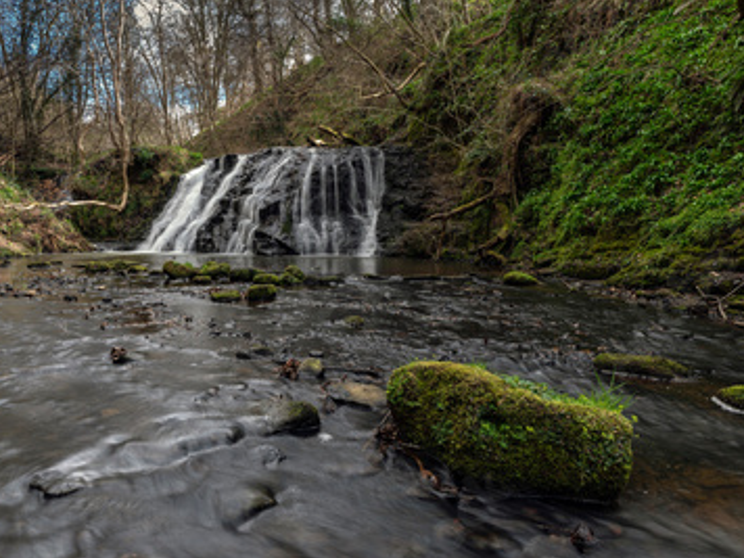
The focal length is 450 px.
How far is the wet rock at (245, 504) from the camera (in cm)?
241.8
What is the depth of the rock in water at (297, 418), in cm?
328.4
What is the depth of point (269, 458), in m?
2.900
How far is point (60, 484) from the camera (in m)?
2.467
